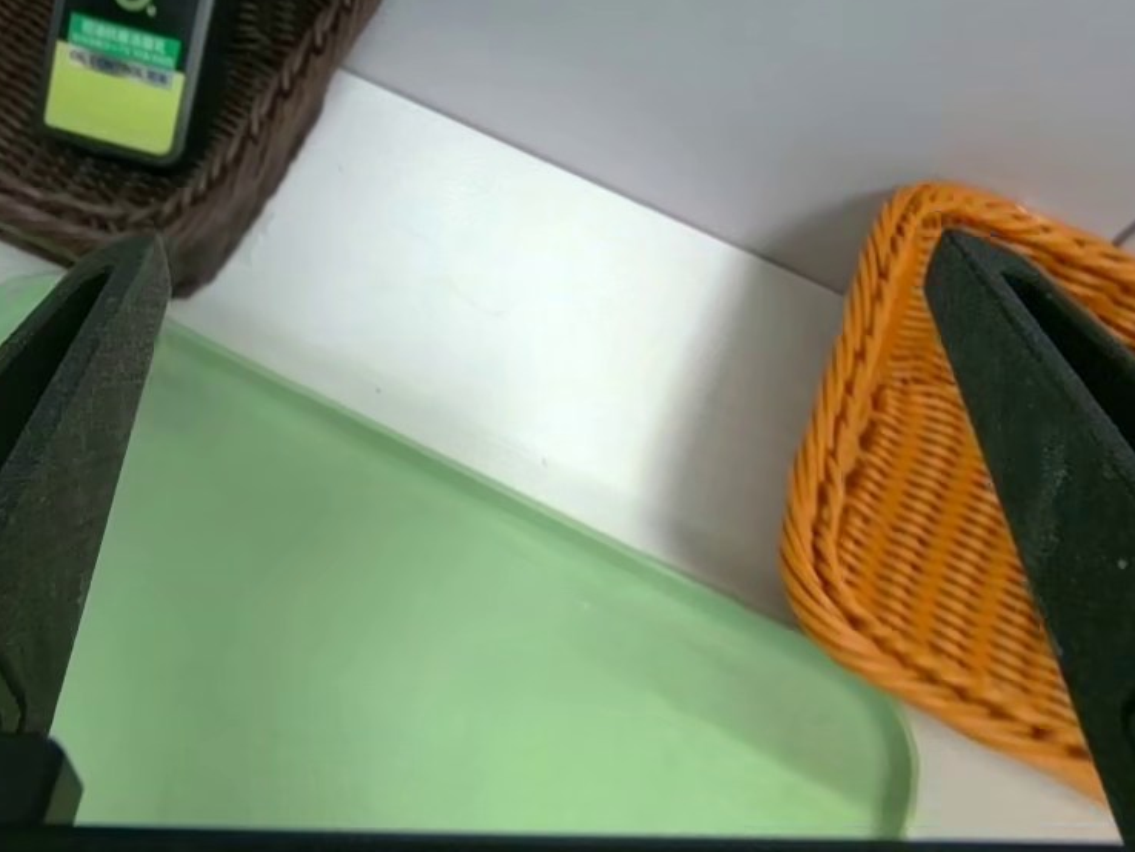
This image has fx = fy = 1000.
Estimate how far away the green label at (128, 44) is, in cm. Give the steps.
Actual span ≈ 4.5 cm
Opposite edges: (69, 28), (179, 58)
Span in pixels = √((179 - 69)² + (58 - 28)²) = 114 px
Distance = focal length · actual span / span in pixels = 1000 · 4.5 / 114 = 39.5 cm
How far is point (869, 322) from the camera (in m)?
0.339
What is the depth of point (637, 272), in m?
0.449
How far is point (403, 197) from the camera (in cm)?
45.5
